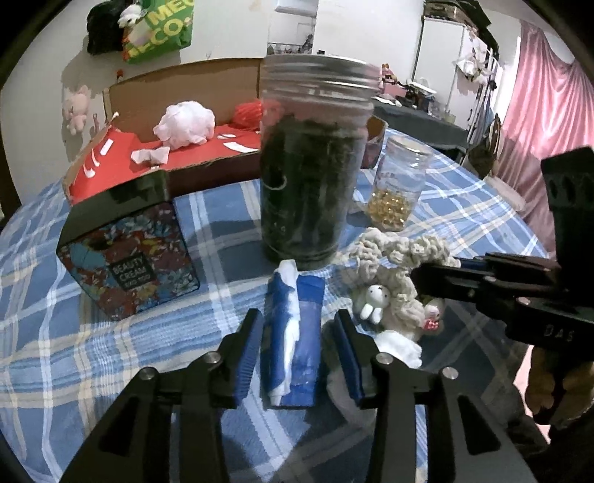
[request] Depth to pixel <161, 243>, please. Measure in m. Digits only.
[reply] 0.096
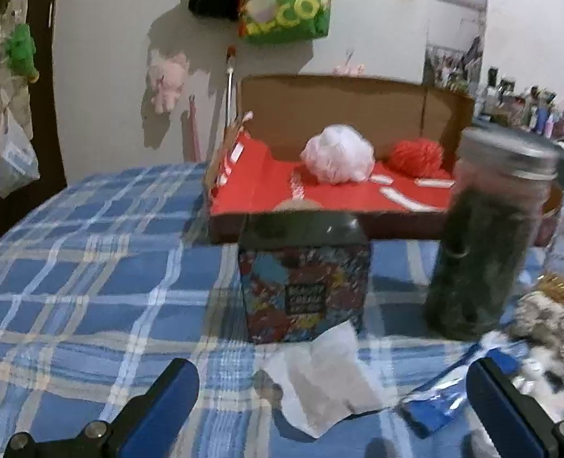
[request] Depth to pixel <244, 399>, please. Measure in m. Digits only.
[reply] 0.148
